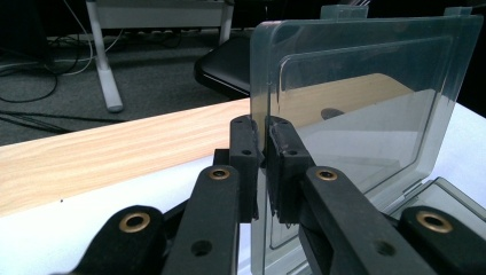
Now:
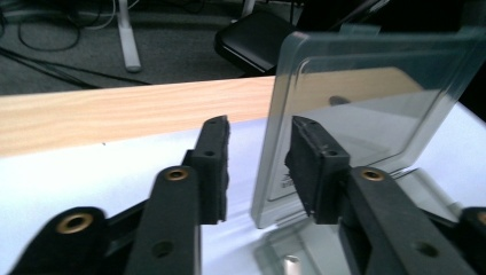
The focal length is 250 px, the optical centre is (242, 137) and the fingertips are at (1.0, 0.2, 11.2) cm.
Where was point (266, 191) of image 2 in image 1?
[266, 236]
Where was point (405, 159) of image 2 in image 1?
[420, 169]
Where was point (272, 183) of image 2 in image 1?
[271, 225]
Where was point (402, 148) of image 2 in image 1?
[414, 156]
